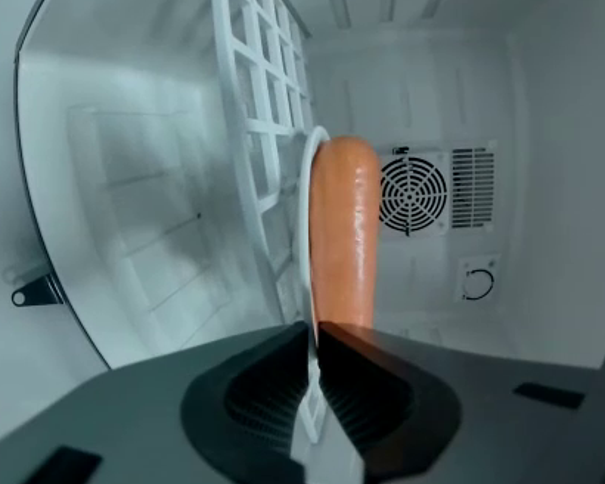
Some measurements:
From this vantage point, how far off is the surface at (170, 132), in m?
About 0.218 m.
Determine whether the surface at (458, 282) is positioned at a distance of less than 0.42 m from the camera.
Yes.
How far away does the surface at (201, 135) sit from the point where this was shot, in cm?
About 25.8 cm.
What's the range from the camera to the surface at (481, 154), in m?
About 0.193 m.
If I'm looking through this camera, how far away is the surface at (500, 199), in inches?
About 8.0 in.
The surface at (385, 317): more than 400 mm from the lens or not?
No.
